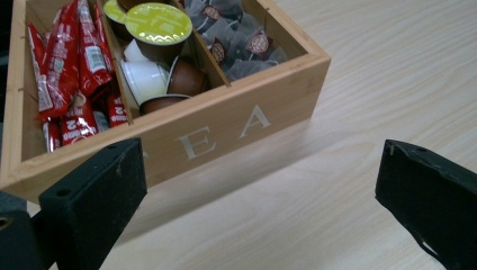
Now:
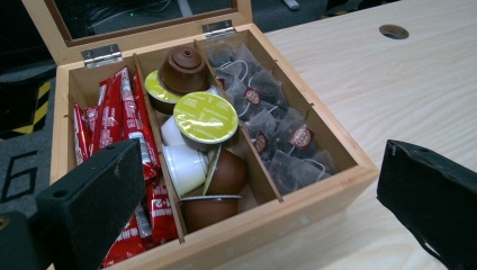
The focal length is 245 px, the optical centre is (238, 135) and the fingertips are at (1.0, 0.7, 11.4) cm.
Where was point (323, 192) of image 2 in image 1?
[271, 77]
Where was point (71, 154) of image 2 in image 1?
[28, 69]
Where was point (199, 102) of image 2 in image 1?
[152, 10]
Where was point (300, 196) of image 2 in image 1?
[249, 81]
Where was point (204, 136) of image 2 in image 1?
[156, 39]
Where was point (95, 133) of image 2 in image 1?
[48, 44]
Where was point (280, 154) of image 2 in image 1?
[239, 63]
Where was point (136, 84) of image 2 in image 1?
[96, 12]
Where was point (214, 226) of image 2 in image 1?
[162, 110]
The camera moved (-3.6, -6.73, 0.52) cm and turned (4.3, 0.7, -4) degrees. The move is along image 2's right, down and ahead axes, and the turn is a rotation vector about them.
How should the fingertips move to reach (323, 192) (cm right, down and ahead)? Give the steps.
In image 1: (271, 77)
Lens distortion: small
Without the rotation = (271, 77) rotated by (-4.3, -0.7, 4) degrees = (271, 98)
Parallax in y = 98 - 192 = -94 px
Pixels from centre = 98 - 135 = -37 px
Depth = (focal length * move down - pixels from centre * move ahead) / parallax = (245 * (-6.73) - (-37) * 0.52) / (-94) = (-1648.85 - (-19.24)) / (-94) = -1629.61 / (-94) = 17.3 cm
Right of the camera = (x - centre x) * depth / focal length = (323 - 238) * 17.3 / 245 = 6.0 cm
Down from the camera = (y - centre y) * depth / focal length = (192 - 135) * 17.3 / 245 = 4.0 cm
Offset = (right, down, depth) - fingertips = (6.0, 4.0, 17.3) - (1.0, 0.7, 11.4) = (5.0, 3.3, 5.9) cm
Would the fingertips close on that exact spot? no
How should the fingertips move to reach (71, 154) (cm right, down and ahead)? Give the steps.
In image 1: (28, 69)
Lens distortion: small
Without the rotation = (28, 69) rotated by (-4.3, -0.7, 4) degrees = (31, 73)
Parallax in y = 73 - 154 = -81 px
Pixels from centre = 73 - 135 = -62 px
Depth = (focal length * move down - pixels from centre * move ahead) / parallax = (245 * (-6.73) - (-62) * 0.52) / (-81) = (-1648.85 - (-32.24)) / (-81) = -1616.61 / (-81) = 20.0 cm
Right of the camera: about -13.8 cm
Down from the camera: about 1.6 cm
Offset = (right, down, depth) - fingertips = (-13.8, 1.6, 20.0) - (1.0, 0.7, 11.4) = (-14.8, 0.9, 8.6) cm
Would the fingertips close on that exact spot? no
